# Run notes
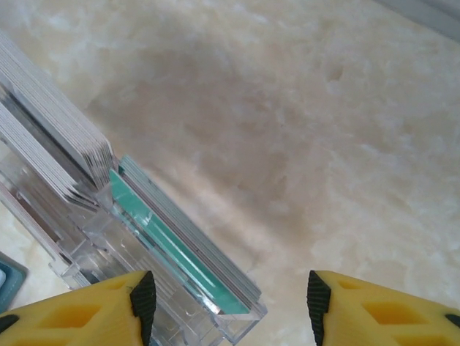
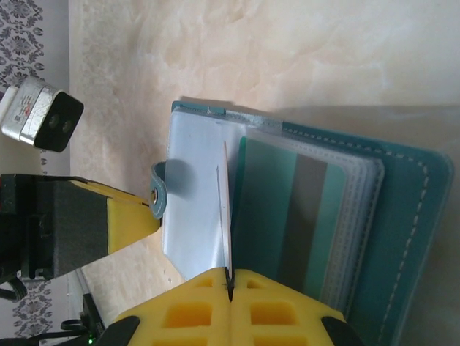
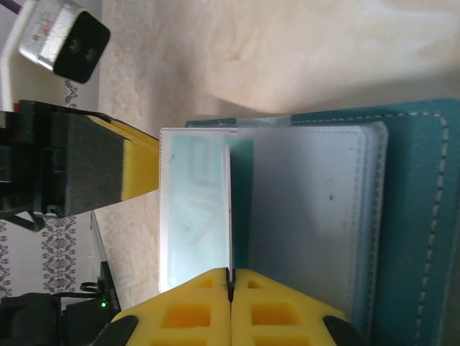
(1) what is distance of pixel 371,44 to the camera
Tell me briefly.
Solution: Pixel 371,44 sits about 9 centimetres away.
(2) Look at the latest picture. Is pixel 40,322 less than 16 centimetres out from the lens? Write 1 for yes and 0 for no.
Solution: 0
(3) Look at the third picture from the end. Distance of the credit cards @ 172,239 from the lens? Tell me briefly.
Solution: Its depth is about 13 centimetres.
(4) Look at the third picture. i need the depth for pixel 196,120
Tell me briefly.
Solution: Looks like 19 centimetres.
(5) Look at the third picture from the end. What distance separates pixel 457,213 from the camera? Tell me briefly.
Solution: Estimated at 24 centimetres.
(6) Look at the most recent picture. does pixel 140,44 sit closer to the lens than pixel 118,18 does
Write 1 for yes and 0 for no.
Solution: 1
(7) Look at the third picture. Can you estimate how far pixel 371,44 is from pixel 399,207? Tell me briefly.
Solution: I'd say 5 centimetres.
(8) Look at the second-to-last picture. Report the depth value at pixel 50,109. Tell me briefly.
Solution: Estimated at 19 centimetres.
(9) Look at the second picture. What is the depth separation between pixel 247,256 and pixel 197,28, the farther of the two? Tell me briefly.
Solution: Estimated 5 centimetres.
